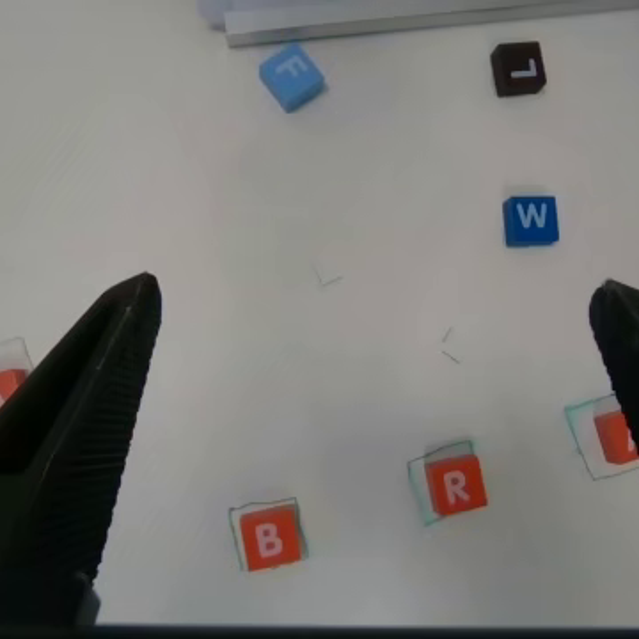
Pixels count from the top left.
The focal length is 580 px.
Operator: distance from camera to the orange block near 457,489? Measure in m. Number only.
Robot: 0.332
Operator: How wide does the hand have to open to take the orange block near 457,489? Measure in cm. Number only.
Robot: 3.2
